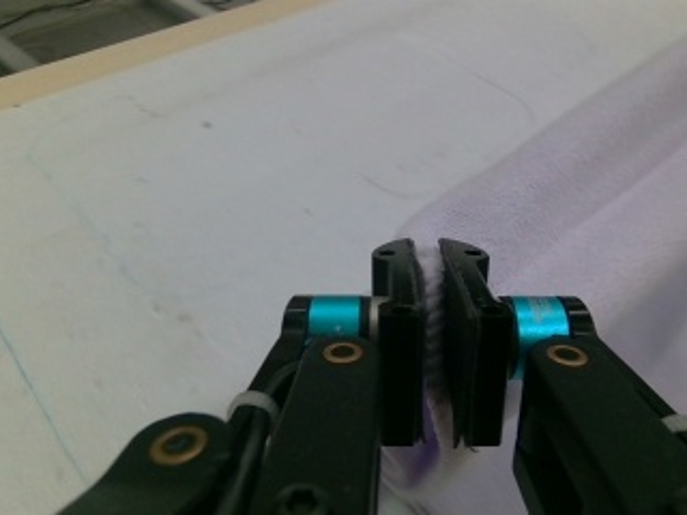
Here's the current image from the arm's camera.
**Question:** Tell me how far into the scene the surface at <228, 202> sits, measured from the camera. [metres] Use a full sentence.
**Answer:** The surface at <228, 202> sits 0.260 m from the camera.

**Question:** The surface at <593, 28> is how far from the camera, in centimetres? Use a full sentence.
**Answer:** In camera coordinates, the surface at <593, 28> has a depth of 40.8 cm.

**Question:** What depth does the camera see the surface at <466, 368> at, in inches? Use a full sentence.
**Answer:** The range from the camera to the surface at <466, 368> is 3.2 in.

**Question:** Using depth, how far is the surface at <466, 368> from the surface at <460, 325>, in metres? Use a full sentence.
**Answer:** The estimated distance from the surface at <460, 325> to the surface at <466, 368> is 0.008 m.

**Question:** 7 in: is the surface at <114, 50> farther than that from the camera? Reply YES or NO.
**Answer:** YES

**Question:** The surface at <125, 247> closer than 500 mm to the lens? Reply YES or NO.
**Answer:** YES

